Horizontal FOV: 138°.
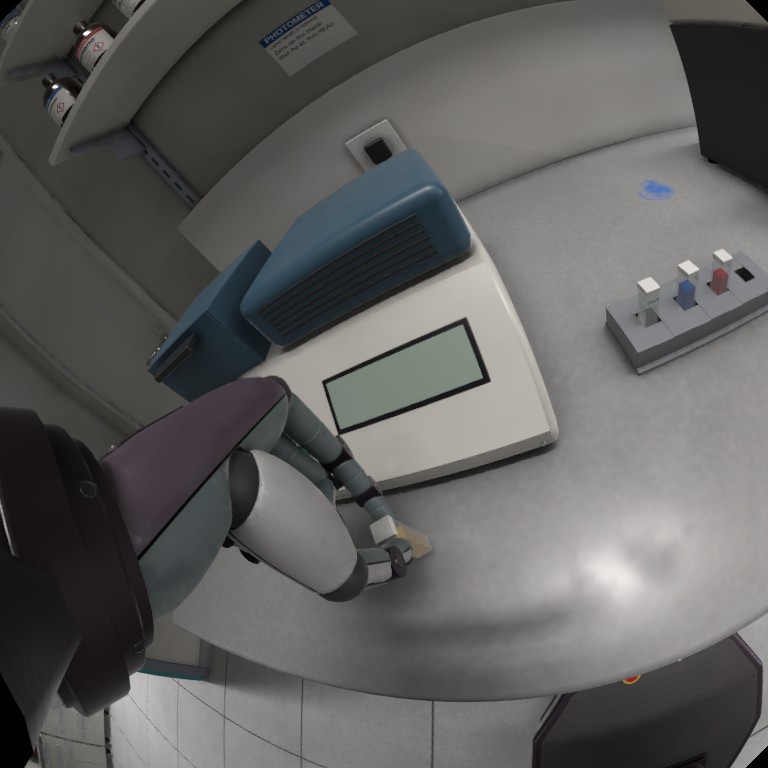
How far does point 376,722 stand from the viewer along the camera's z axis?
679 mm

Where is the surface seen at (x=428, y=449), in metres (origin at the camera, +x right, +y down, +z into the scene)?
(0.030, 0.043, 0.206)

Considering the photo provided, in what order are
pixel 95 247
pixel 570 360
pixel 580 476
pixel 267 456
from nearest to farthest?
pixel 267 456
pixel 580 476
pixel 570 360
pixel 95 247

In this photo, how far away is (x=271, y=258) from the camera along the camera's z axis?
26.9 centimetres

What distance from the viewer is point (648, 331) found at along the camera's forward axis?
0.169 meters

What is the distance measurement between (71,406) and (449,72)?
6.592 ft

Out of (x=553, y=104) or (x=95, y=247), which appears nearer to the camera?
(x=553, y=104)

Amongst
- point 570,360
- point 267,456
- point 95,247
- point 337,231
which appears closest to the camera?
point 267,456

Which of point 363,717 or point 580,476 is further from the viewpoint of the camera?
point 363,717

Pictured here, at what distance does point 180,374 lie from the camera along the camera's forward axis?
0.293 m

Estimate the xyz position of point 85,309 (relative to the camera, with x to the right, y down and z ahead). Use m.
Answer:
(-1.054, -0.263, 0.749)

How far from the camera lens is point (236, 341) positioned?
26.1cm

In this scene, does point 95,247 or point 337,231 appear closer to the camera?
point 337,231

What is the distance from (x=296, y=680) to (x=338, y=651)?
53.46 inches

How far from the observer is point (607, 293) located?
9.17 inches

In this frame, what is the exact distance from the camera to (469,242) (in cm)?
19.3

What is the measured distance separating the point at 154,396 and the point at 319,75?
128.3cm

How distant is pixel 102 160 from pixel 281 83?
0.494 m

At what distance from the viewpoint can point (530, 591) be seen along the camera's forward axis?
0.482 ft

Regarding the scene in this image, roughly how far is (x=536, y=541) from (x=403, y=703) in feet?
3.761

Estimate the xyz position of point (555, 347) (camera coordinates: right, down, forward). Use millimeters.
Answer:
(143, -30, 237)

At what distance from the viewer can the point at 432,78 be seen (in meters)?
0.339

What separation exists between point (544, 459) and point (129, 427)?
1.845 m
